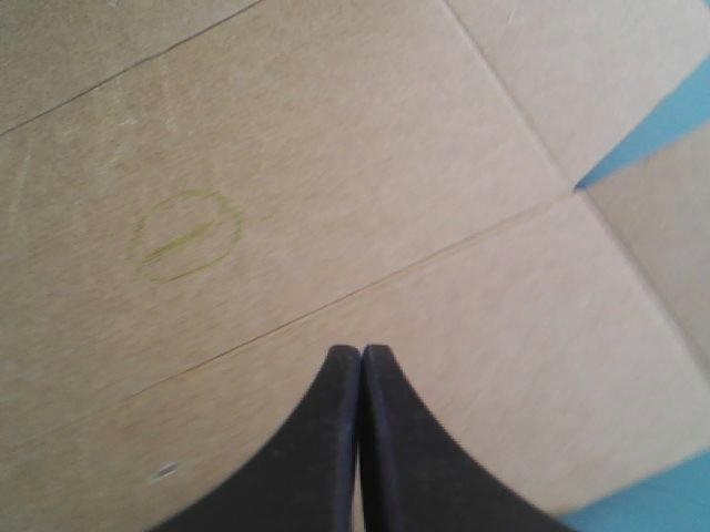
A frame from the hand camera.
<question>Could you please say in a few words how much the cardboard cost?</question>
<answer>Can't tell from the photo.</answer>
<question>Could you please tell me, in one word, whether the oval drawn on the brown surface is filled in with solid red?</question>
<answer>No</answer>
<question>what is distance of the point at 580,68 to the camera</question>
<answer>roughly 14.0in</answer>
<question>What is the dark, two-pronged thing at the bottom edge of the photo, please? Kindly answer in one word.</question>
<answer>Gripper</answer>
